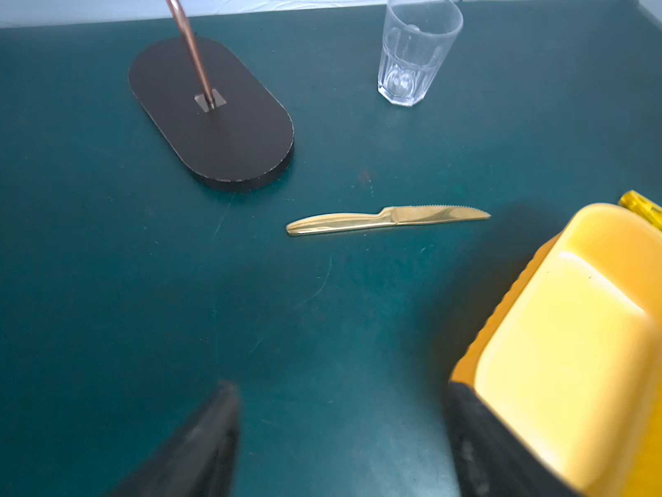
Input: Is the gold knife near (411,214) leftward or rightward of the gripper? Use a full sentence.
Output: To center on the gold knife, the arm must translate right.
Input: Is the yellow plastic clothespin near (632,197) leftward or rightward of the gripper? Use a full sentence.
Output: To center on the yellow plastic clothespin near (632,197), the arm must translate right.
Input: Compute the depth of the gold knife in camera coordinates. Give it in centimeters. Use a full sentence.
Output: The estimated depth of the gold knife from the camera is 29.4 cm.
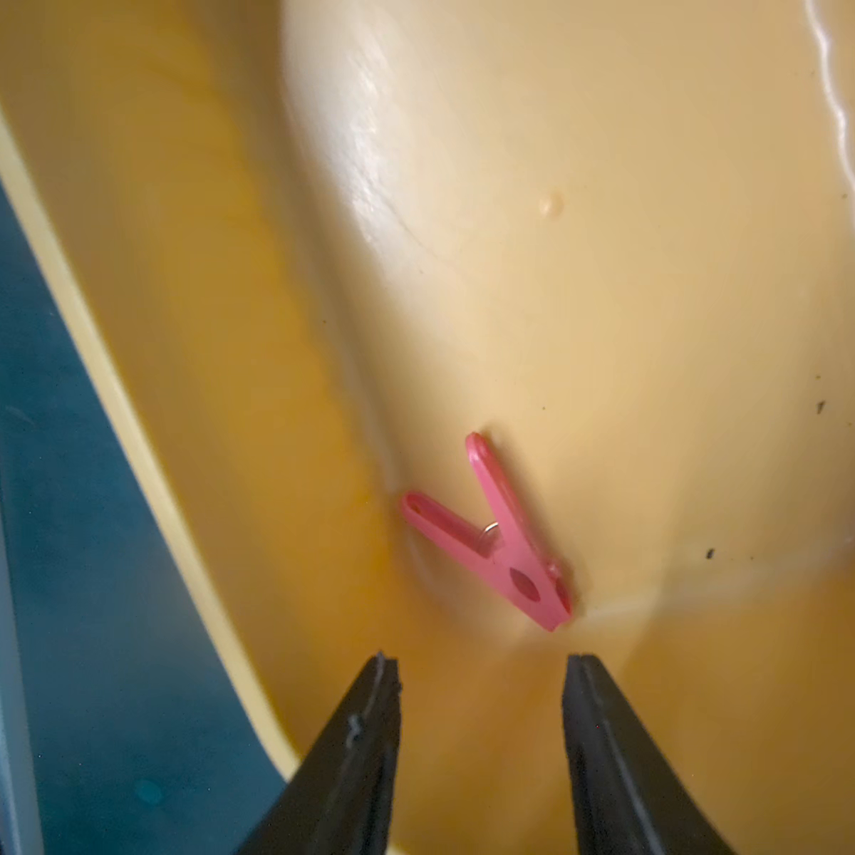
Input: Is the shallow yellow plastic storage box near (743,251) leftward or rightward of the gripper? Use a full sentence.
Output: To center on the shallow yellow plastic storage box, the arm must translate right.
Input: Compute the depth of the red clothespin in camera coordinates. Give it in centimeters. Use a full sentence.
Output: The estimated depth of the red clothespin from the camera is 14.3 cm.
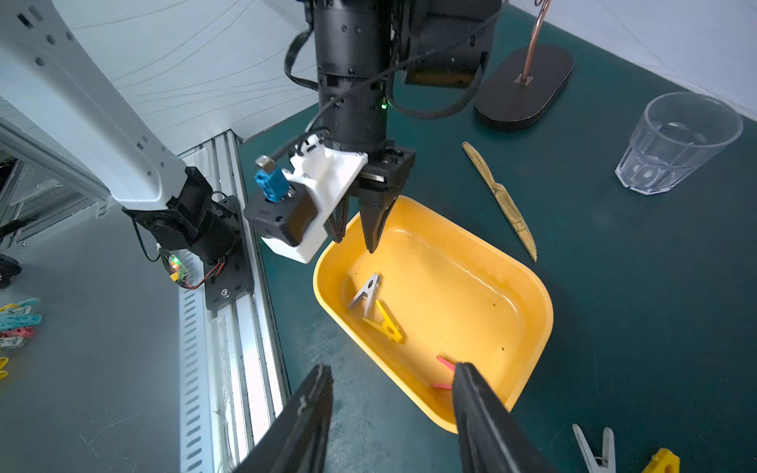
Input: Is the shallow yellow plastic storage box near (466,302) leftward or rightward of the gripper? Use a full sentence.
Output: To center on the shallow yellow plastic storage box, the arm must translate right.
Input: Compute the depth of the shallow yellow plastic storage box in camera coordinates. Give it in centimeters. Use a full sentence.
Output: The estimated depth of the shallow yellow plastic storage box from the camera is 33.9 cm.
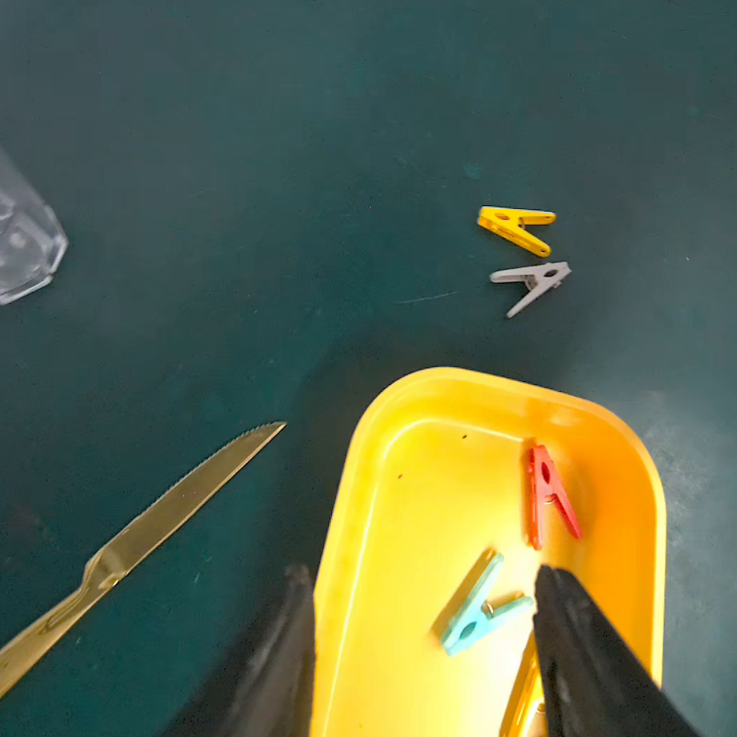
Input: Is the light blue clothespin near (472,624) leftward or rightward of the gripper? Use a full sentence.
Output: To center on the light blue clothespin near (472,624), the arm must translate right.
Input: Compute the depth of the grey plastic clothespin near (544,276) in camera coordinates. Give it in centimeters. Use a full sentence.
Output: The estimated depth of the grey plastic clothespin near (544,276) from the camera is 32.9 cm.
